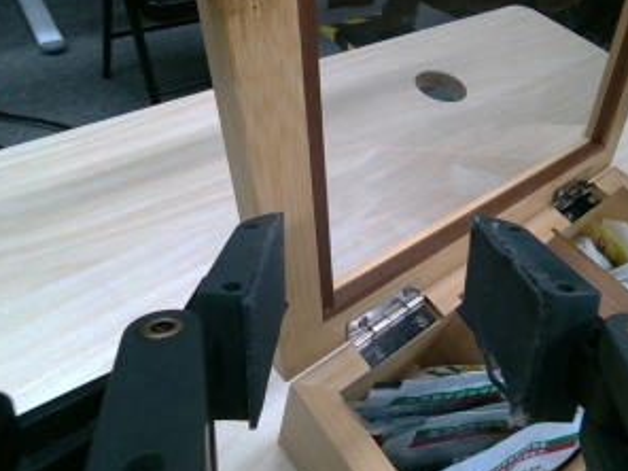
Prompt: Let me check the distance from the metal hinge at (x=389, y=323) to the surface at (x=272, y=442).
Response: Around 88 millimetres.

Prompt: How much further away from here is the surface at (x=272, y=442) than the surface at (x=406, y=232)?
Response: Around 36 millimetres.

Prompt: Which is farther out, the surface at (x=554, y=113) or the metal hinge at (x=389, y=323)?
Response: The surface at (x=554, y=113).

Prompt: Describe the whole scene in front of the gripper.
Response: Two dark gripper jaws reach over a wooden box that holds packets in its compartments. The box has a framed clear panel for a lid, joined by shiny metal hinges. It sits on a pale wood-grain table with a round hole in it, and a dark floor and some furniture legs show behind.

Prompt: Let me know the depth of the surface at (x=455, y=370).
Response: Around 190 millimetres.

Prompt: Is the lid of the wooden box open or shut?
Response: Open

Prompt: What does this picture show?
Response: A gripper's two dark jaws are held over a wooden box of packets with a see-through lid, on a light wooden table.

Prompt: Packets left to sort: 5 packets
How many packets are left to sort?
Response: There are 5 packets left to sort.

